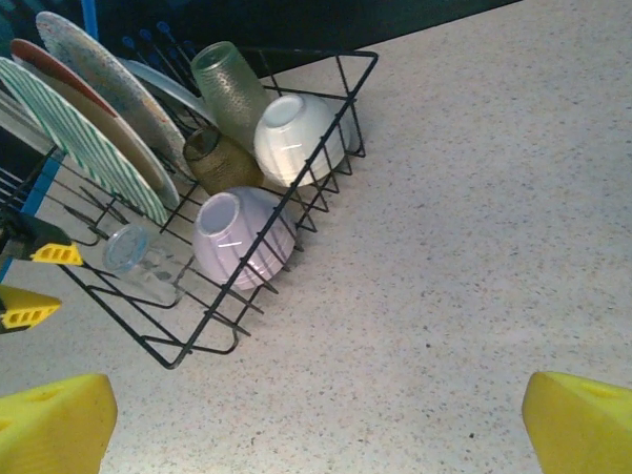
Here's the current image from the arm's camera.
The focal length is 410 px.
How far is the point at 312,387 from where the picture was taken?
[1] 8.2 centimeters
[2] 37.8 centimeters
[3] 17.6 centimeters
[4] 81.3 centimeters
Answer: 2
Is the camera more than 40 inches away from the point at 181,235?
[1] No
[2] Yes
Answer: 1
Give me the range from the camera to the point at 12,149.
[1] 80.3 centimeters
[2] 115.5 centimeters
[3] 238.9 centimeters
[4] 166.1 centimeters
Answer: 1
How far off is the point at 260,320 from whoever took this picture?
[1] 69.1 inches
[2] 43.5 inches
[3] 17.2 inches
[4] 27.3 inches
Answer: 3
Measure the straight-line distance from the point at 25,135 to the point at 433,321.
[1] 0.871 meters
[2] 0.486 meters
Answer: 1
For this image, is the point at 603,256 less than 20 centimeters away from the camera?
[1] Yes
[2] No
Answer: 2
